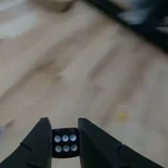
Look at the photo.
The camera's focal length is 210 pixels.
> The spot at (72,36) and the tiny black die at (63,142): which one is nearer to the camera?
The tiny black die at (63,142), by the look of it.
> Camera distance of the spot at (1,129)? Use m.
Maybe 0.302 metres.
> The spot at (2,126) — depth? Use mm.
I'd say 306 millimetres.
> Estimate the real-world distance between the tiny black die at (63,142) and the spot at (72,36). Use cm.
Just about 45.4 centimetres.
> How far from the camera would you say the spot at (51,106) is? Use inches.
It's about 14.5 inches away.
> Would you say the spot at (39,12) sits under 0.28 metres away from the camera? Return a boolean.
false
